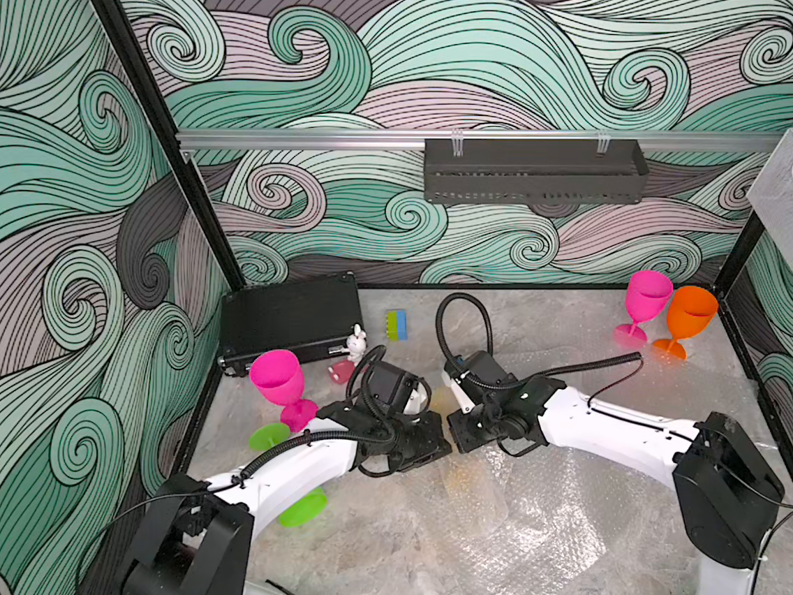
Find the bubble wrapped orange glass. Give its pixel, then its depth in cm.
(692, 309), 99.4 cm
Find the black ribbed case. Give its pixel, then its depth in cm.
(315, 314), 119.7 cm
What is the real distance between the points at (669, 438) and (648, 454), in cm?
2.7
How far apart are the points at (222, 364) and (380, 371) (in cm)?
49.4
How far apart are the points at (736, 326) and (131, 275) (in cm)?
128.9
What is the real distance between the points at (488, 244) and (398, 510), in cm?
62.8
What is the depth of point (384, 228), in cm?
116.5
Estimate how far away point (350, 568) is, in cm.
82.6
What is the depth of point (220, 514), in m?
0.450
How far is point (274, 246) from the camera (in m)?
1.190
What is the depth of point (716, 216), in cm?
113.4
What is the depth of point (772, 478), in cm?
50.8
